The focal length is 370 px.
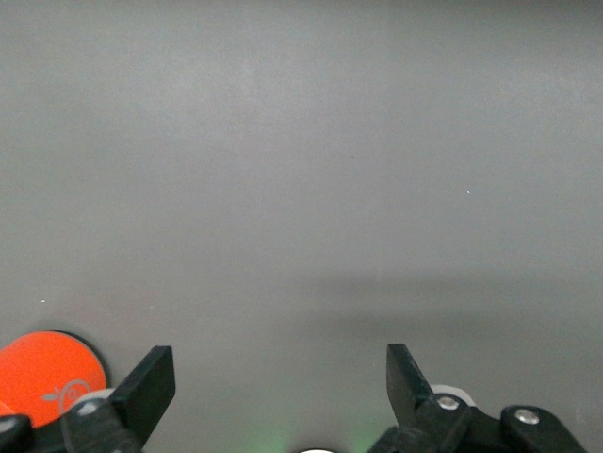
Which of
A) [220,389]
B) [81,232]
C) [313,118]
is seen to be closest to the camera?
[313,118]

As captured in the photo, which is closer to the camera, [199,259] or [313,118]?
[313,118]

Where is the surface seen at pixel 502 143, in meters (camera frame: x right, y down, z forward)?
(0.305, -0.133, 0.558)

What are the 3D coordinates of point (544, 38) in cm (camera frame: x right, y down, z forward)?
(35.2, -28.2, 53.2)

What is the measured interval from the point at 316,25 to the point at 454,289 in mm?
463

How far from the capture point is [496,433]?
99mm

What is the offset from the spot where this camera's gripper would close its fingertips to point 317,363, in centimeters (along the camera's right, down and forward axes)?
(3.4, 16.6, 46.0)

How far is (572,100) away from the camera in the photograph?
0.546m

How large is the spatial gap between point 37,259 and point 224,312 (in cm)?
32.4

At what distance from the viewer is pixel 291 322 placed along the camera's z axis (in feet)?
2.012

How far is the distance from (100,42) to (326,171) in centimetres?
39.1

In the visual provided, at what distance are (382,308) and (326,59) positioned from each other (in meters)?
0.400

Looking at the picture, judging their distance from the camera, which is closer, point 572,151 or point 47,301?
point 572,151

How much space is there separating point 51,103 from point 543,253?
81.3 centimetres

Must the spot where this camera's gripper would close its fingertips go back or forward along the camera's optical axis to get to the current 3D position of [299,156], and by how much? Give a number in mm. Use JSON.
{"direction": "forward", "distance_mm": 403}

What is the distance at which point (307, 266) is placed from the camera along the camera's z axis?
1.957 feet

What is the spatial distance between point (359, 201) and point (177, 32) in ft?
1.224

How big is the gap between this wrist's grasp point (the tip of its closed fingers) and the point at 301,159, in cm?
43.9

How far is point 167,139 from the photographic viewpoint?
22.30 inches

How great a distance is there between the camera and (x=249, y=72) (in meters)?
0.547

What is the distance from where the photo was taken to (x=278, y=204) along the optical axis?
58.0cm

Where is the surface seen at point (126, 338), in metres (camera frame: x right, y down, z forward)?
(-0.305, 0.185, 0.623)

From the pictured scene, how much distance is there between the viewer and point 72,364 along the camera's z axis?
57.9 centimetres

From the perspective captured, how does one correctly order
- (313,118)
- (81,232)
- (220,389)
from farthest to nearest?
(220,389) → (81,232) → (313,118)

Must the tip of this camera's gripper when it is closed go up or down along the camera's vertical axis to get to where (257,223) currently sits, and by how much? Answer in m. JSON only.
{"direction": "up", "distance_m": 0.074}

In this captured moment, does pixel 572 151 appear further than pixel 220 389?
No

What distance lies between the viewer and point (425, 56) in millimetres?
539
